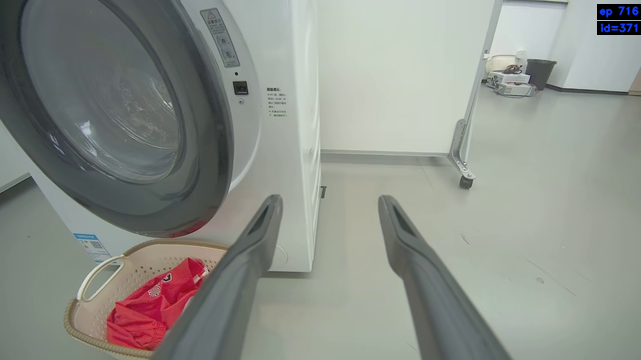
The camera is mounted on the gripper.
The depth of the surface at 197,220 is 15.2 in.
